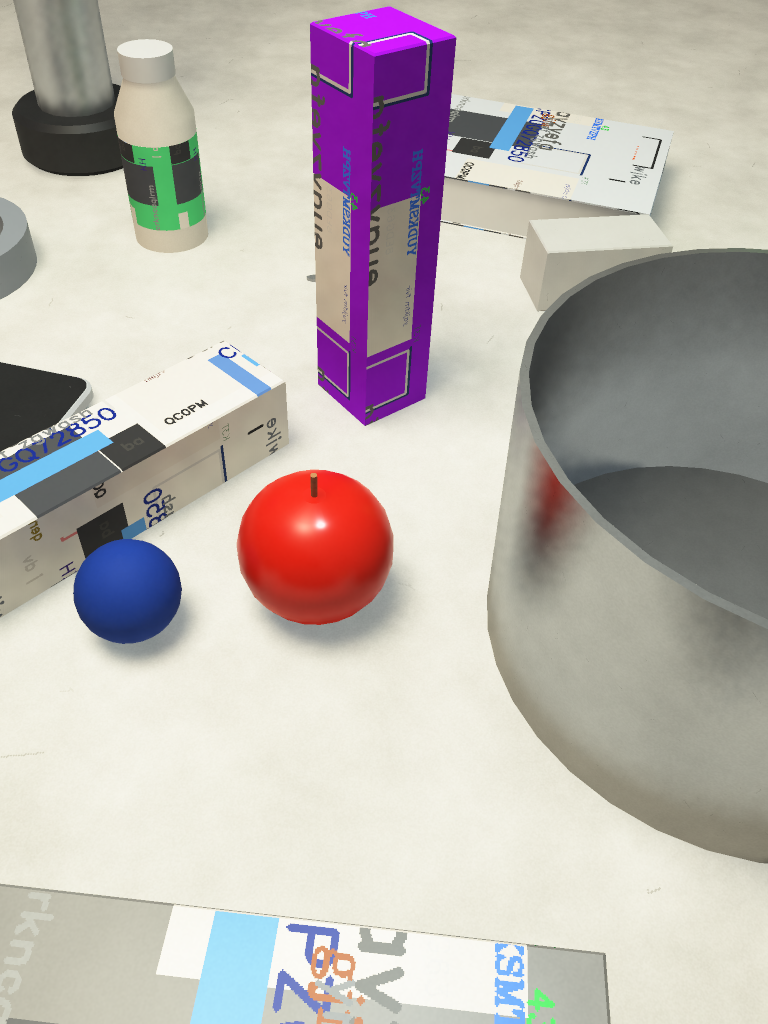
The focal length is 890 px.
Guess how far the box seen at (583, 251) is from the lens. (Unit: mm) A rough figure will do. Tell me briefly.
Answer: 496 millimeters, roughly.
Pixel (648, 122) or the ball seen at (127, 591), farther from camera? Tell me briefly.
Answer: Farther: pixel (648, 122)
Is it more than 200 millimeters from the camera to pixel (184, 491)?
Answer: Yep.
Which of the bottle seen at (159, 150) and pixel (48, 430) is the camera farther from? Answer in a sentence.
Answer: The bottle seen at (159, 150) is further away.
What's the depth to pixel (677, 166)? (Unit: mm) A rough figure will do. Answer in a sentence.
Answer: The depth is 666 millimeters.
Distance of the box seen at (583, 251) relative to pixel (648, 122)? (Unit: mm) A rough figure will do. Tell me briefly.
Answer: Around 303 millimeters, point to point.
